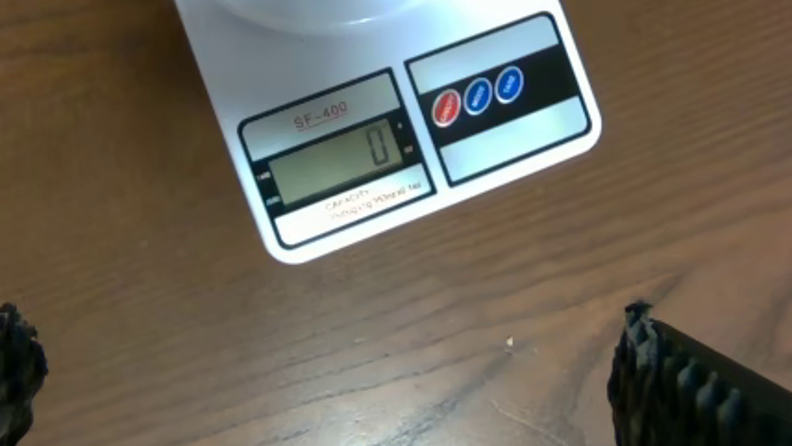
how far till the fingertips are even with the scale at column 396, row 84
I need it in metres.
0.162 m
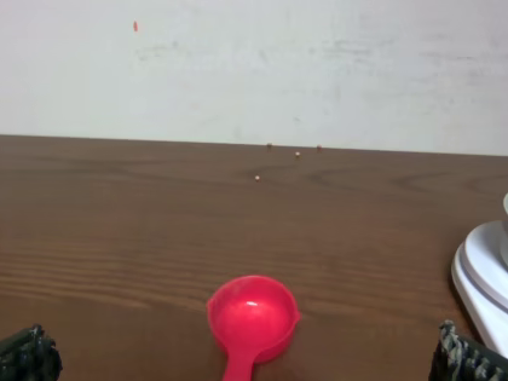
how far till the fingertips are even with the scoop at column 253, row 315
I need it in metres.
0.165 m
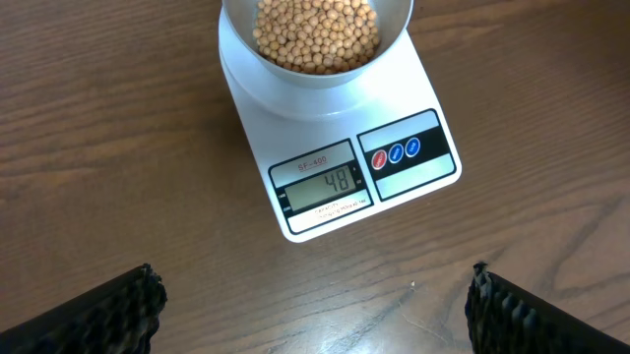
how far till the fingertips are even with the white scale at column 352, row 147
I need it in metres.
0.167 m
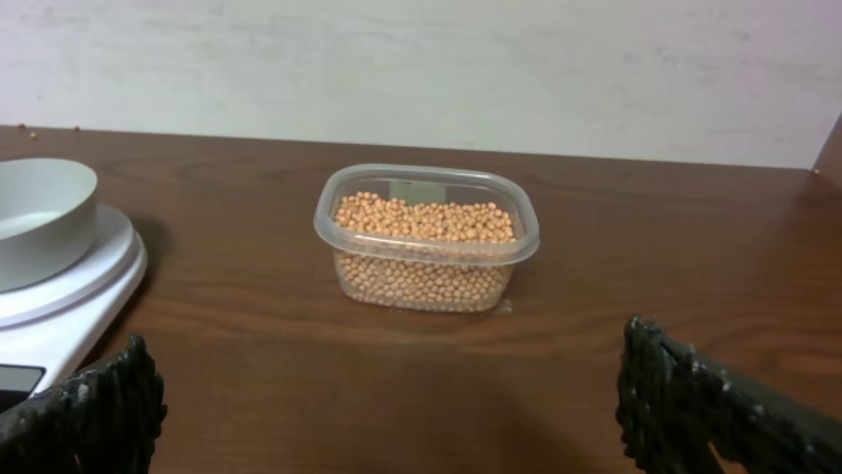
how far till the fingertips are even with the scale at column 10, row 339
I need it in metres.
0.152 m
